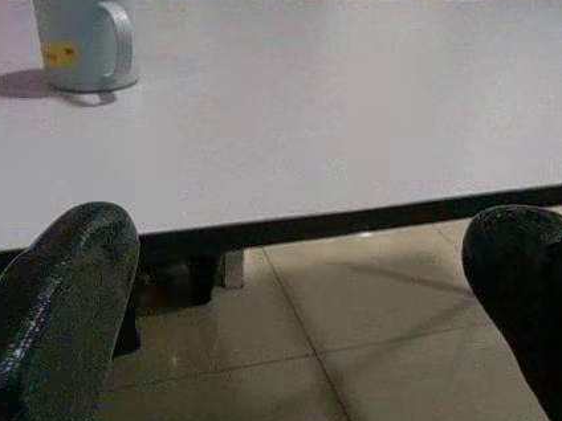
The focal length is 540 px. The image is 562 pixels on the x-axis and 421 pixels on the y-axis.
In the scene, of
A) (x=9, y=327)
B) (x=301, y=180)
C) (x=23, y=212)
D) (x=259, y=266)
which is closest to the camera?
(x=9, y=327)

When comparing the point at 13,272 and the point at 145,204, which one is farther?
the point at 145,204

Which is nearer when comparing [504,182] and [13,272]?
[13,272]

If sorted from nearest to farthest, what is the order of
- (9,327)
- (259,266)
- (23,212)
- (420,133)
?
(9,327) → (23,212) → (420,133) → (259,266)

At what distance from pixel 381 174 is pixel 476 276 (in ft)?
0.67

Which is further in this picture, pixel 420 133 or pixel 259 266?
pixel 259 266

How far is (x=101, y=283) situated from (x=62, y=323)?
1.5cm

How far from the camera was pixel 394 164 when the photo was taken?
31.3cm

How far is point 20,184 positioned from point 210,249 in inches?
4.12

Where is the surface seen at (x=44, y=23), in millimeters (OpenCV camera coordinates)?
(-171, -136, 378)

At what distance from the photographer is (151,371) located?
104.6 centimetres

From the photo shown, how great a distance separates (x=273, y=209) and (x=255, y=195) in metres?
0.02

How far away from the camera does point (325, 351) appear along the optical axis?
111.2 centimetres

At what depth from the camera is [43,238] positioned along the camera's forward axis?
78 millimetres

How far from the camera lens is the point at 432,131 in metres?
0.36

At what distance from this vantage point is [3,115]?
0.34m

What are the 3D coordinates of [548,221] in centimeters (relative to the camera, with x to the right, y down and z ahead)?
(4.2, 0.2, 8.7)

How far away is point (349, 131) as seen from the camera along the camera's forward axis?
13.88 inches

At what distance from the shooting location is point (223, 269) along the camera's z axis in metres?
1.30

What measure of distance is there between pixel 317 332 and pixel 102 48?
2.920 feet

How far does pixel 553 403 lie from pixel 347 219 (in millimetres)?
184

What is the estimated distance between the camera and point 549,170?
0.32 metres

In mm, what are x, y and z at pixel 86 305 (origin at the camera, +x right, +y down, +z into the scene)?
(-27, 13, 75)
